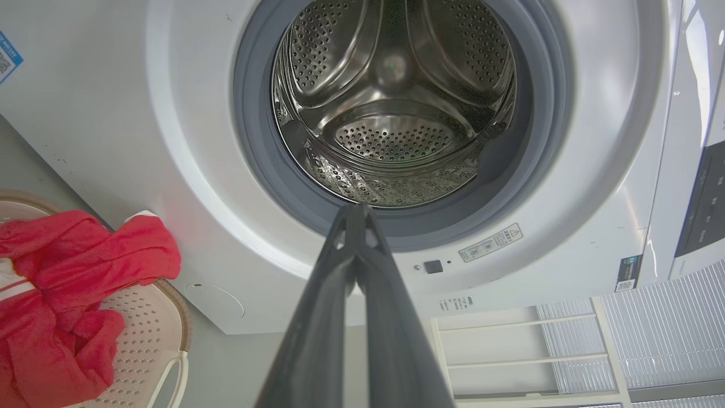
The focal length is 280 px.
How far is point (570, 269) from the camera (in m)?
0.35
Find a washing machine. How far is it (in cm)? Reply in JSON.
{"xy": [318, 91], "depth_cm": 67.2}
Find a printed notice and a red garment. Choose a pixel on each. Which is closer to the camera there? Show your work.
Printed notice: pixel (510, 236), depth ≈ 35.7 cm
Red garment: pixel (81, 262), depth ≈ 31.0 cm
Comparison: 31.0 < 35.7
Answer: red garment
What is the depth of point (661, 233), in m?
0.31
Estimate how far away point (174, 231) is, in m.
0.41
